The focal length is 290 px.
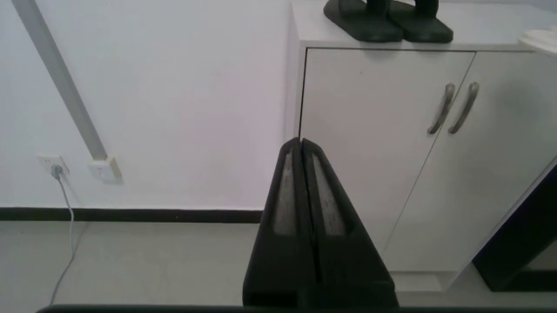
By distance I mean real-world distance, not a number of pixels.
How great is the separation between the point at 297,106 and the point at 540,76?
0.41m

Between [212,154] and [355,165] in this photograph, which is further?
[212,154]

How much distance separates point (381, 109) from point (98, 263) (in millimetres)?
1065

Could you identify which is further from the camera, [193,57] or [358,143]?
[193,57]

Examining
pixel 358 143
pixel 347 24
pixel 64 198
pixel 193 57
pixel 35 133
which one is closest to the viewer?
pixel 347 24

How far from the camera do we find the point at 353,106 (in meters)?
0.48

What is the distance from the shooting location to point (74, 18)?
0.67m

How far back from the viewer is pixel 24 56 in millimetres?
723

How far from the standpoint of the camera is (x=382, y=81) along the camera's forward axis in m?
0.45

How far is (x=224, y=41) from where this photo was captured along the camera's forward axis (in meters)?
0.71

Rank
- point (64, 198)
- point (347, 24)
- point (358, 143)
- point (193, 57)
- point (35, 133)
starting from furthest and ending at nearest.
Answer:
point (64, 198) → point (35, 133) → point (193, 57) → point (358, 143) → point (347, 24)

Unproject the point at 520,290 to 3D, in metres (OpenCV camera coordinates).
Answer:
(0.875, 0.463, 0.980)

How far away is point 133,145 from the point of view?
2.960 ft

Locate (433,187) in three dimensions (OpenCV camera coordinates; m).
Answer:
(0.357, 0.061, 0.626)

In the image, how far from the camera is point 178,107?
2.684 ft

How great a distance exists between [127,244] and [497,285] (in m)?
1.32

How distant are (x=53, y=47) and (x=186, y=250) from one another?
746 millimetres

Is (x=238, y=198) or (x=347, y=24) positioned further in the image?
(x=238, y=198)

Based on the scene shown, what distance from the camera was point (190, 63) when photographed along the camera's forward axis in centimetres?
74.3

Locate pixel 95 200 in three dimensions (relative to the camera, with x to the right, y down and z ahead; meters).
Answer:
(-0.674, 0.151, 1.059)

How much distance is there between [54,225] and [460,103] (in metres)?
1.38

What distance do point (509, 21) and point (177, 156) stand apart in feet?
2.94

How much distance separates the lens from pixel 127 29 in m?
0.69
